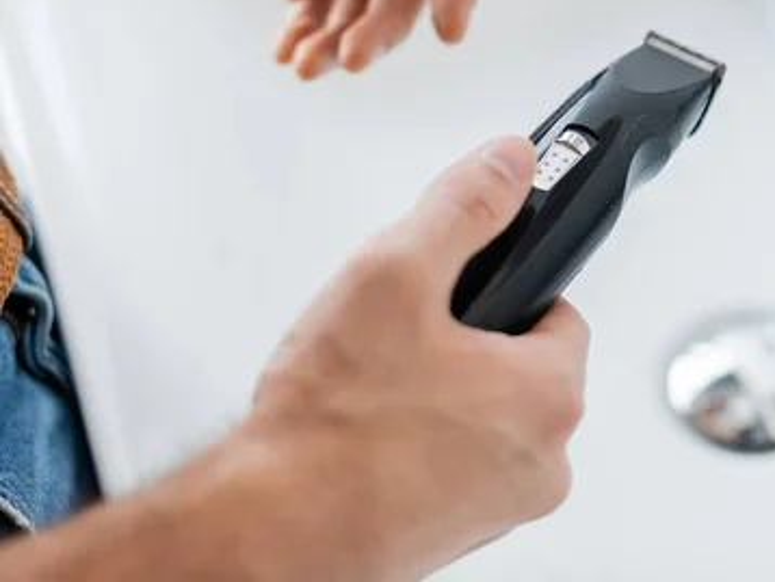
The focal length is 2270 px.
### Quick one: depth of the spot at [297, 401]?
676 mm

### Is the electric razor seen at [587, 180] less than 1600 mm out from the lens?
yes

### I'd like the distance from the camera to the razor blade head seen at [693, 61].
800 mm

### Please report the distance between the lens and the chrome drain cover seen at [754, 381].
913 mm

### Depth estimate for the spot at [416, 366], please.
679 mm

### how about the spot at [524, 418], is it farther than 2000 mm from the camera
no

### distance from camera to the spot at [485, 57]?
1025 mm

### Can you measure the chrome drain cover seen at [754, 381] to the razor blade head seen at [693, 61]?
170 mm

